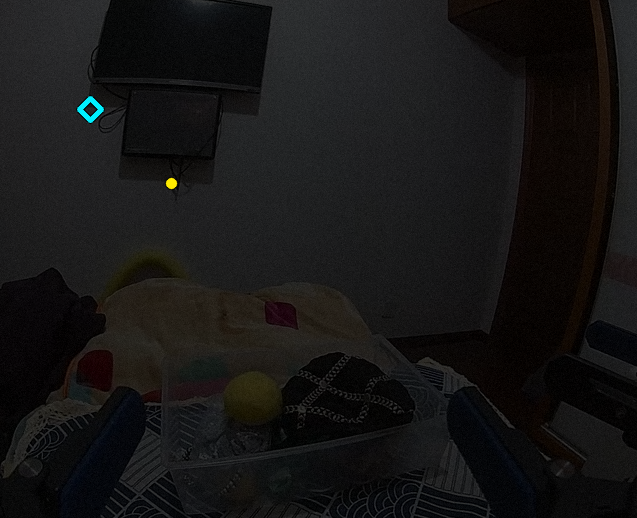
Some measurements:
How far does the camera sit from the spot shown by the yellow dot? The depth is 1.49 m.
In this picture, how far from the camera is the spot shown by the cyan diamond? I'd estimate 1.26 m.
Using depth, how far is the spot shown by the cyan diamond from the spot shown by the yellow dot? roughly 0.52 m
